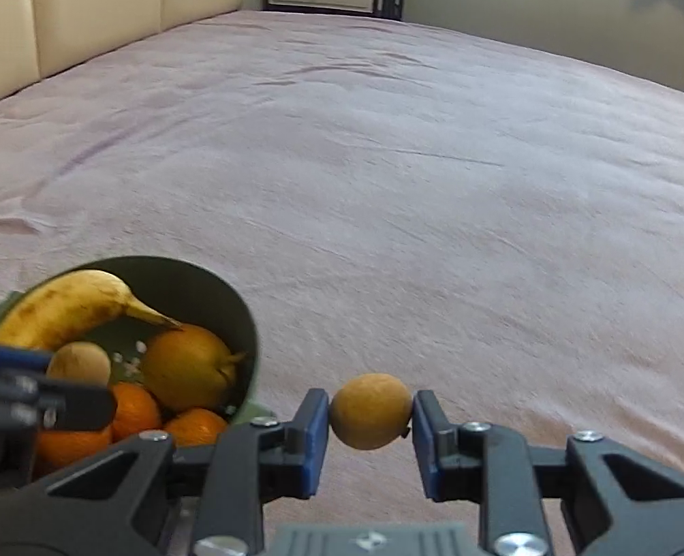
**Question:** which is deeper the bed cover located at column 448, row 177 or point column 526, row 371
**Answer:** I think the bed cover located at column 448, row 177.

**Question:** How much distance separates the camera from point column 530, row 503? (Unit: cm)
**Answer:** It's about 6.8 cm away.

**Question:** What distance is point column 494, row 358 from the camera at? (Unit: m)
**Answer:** About 0.384 m.

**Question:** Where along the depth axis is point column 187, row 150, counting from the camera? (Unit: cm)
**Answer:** I'd say 66.7 cm.

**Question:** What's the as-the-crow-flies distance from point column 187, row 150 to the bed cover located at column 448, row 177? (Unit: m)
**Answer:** I get 0.353 m.

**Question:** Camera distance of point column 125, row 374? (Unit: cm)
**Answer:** Approximately 36.1 cm.

